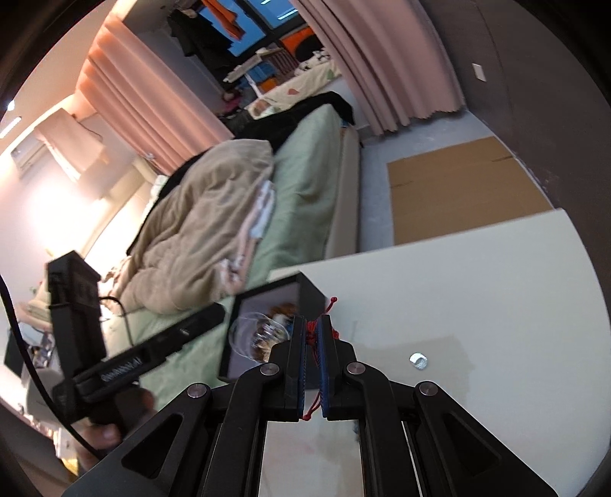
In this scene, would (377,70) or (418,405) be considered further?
(377,70)

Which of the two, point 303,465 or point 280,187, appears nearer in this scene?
point 303,465

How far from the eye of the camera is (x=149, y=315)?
608mm

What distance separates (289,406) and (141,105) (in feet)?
7.735

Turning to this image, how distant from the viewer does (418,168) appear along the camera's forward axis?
101.1cm

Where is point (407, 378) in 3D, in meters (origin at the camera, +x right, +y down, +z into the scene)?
(0.088, 0.102, 0.178)

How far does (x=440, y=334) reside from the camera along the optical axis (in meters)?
0.183

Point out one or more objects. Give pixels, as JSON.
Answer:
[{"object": "red cord bracelet", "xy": [311, 332]}]

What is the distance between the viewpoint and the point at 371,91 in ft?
3.587

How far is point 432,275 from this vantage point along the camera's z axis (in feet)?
0.730

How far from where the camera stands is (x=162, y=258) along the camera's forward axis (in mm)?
676

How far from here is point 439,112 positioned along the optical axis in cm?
121.6

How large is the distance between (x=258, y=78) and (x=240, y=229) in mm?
2094

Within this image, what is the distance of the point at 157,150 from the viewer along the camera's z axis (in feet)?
5.597

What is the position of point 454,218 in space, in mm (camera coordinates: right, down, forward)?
(538, -165, 741)

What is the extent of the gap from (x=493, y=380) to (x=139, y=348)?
0.257 m

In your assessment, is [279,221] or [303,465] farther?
[279,221]

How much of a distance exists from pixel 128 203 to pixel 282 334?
7.577 ft
